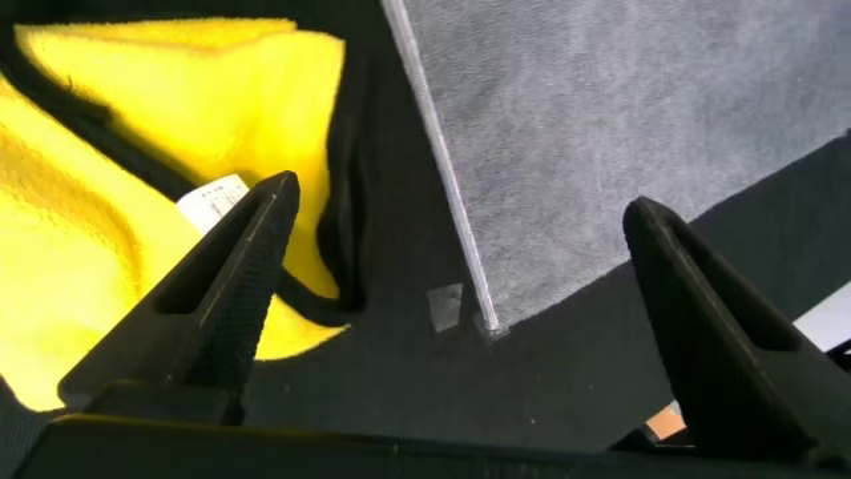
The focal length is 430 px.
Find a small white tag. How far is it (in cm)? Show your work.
Location: (208, 201)
Opposite edges: (189, 220), (234, 175)
Span in pixels = sqrt((234 - 189)^2 + (220 - 175)^2) = 64 px
Real span: about 2.2 cm
Depth = focal length * real span / span in pixels = 430 * 2.2 / 64 = 14.8 cm
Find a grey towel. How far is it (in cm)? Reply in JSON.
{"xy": [601, 101], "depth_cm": 23.5}
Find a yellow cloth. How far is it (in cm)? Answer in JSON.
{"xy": [214, 87], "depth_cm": 14.9}
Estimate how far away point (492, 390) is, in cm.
28.3
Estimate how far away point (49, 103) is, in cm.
13.0
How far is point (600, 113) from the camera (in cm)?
23.7
